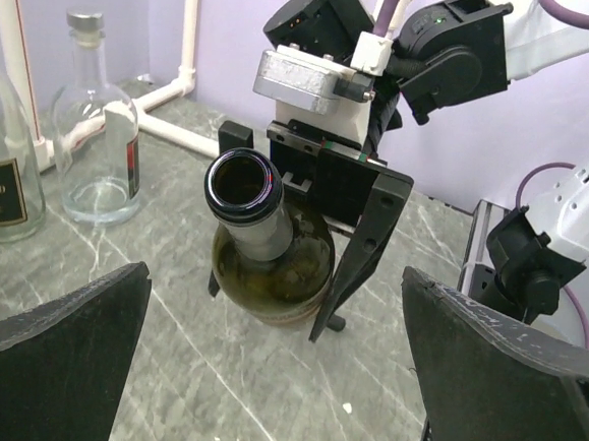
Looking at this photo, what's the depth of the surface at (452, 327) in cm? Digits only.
10.1
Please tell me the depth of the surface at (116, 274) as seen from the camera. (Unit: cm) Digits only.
12.8
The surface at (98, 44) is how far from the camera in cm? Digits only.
43.2
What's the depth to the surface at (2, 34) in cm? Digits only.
47.1
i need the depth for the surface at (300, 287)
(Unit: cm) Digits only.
25.1
